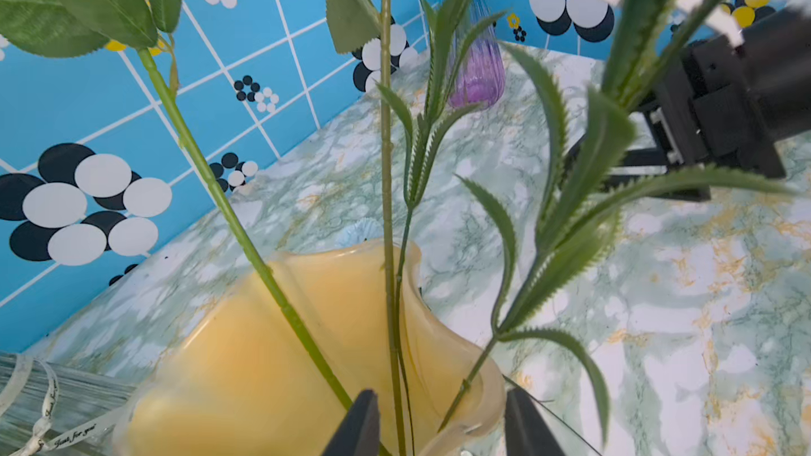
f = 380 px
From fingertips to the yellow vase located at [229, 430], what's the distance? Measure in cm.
13.3cm
